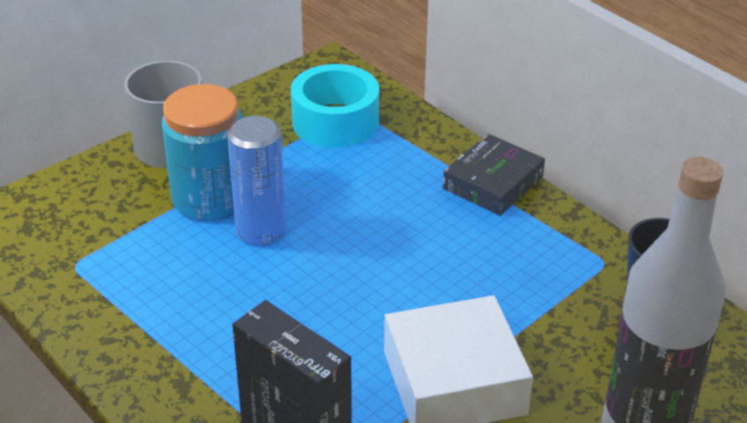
Can you tell how far the box at (493, 174) is from the camera (m)? 1.35 metres
Where along the depth axis is the bottle at (670, 311), counting from the camera (m)? 0.95 metres
Tell me how far into the scene the surface at (434, 193) sits, measured from the camera. (in m) 1.36 metres
So how far away from us is the surface at (212, 128) in this picture (m)? 1.25 metres
Estimate the distance that separates the bottle at (670, 311) and the box at (493, 174). (in m) 0.42 metres
i need the depth for the surface at (609, 322)
(in m) 1.21 metres
Give the 3D distance separating the surface at (263, 282) and the surface at (521, 275). (in m) 0.26 metres
Along the viewing direction, how far away is the surface at (272, 227) (m)? 1.28 metres
